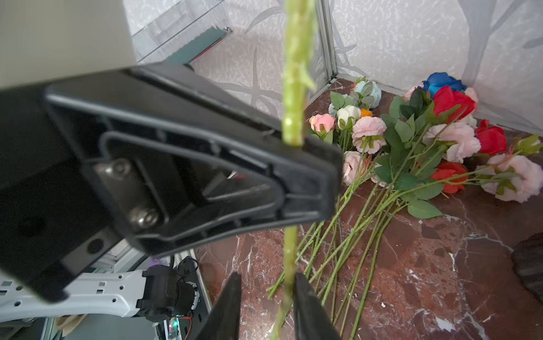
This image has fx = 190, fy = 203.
[request] Estimate the camera's range to the surface at [441, 254]. Answer in a sentence.
[reply] I'd say 0.33 m.
[request] What depth would a depth sensor at the camera report for the surface at [452, 184]? Tell me briefly.
[reply] About 0.34 m.
[request] What distance separates the surface at [452, 184] from the surface at [146, 214]? Tell me briefly.
[reply] Approximately 0.47 m.
[request] Estimate how far from the lens the surface at [63, 272] is. Answer in a sentence.
[reply] The depth is 0.07 m.
[request] What depth would a depth sensor at the camera report for the surface at [434, 225]? Tell me briefly.
[reply] Roughly 0.35 m from the viewpoint.
